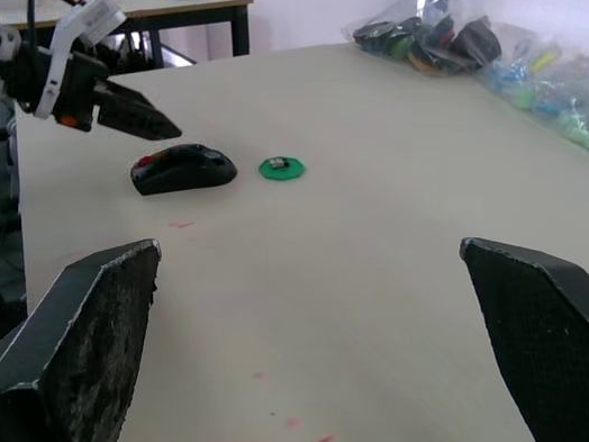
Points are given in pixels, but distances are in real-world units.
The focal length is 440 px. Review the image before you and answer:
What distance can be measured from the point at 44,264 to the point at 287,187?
23.1cm

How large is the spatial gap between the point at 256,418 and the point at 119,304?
18.7 cm

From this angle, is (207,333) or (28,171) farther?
(28,171)

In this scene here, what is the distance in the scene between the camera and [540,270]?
0.252 feet

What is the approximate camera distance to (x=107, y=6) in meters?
0.359

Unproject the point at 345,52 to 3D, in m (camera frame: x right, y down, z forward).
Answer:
(0.098, -0.328, 0.857)

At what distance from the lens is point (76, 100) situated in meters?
0.364

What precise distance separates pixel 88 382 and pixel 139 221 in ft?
1.144

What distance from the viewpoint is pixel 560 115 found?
21.96 inches

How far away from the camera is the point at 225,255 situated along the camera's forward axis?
351 mm

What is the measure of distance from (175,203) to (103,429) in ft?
1.197

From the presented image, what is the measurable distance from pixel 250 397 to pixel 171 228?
0.610ft

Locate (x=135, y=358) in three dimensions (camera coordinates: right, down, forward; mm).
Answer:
(-30, 26, 81)

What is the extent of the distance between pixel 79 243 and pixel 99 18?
0.631 ft

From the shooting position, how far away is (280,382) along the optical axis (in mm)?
255

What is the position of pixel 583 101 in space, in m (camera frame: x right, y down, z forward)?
(0.347, -0.143, 0.539)

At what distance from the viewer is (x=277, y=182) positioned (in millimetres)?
450

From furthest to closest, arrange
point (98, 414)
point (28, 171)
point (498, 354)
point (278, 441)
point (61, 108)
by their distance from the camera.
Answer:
point (28, 171)
point (61, 108)
point (278, 441)
point (498, 354)
point (98, 414)

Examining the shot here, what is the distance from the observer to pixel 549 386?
0.244 feet

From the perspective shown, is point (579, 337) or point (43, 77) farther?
point (43, 77)

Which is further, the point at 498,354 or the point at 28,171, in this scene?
the point at 28,171

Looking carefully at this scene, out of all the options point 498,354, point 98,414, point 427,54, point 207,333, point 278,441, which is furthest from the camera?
point 427,54

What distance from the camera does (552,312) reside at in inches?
2.89
